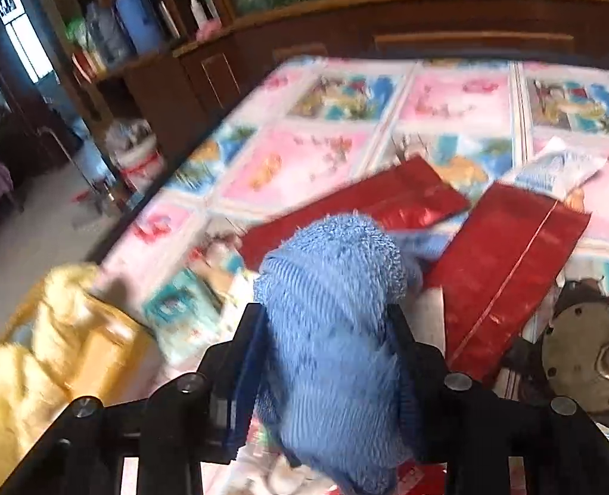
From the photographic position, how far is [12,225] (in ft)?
8.573

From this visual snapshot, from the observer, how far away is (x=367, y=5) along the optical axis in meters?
0.984

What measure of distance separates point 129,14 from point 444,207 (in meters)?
1.668

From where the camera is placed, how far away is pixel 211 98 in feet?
4.656

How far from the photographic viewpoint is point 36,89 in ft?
8.750

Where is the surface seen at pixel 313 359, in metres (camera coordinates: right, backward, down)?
(0.003, -0.112, 0.035)

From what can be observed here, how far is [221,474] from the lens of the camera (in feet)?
0.636

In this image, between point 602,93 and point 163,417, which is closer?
point 163,417

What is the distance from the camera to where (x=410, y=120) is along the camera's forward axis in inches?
14.85

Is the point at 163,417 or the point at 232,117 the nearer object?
the point at 163,417

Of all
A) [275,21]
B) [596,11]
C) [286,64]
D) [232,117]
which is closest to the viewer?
[232,117]

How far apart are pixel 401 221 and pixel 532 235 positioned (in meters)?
0.097

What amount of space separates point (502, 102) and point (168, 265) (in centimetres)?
39.8

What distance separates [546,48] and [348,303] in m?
1.194

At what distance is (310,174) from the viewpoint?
364 millimetres

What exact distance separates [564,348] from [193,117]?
63.42 inches

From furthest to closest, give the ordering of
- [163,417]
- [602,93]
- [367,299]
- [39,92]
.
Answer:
[39,92], [602,93], [367,299], [163,417]

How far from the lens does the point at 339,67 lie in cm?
51.5

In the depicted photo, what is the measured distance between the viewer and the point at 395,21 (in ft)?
3.254

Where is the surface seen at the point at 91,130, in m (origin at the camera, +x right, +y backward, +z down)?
(-1.418, -2.037, -0.735)

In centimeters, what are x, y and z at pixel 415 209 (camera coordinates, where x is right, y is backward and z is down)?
(8.3, -26.4, -2.8)

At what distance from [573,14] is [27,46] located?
4.949m

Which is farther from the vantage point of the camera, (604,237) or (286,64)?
(286,64)
